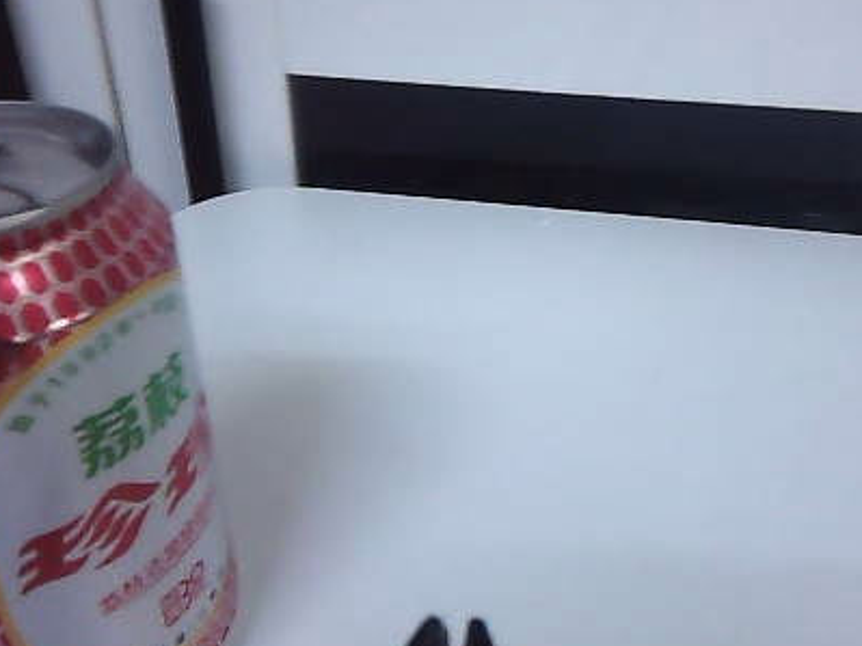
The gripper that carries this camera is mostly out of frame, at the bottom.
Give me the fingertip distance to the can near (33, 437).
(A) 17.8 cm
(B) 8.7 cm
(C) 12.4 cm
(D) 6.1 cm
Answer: B
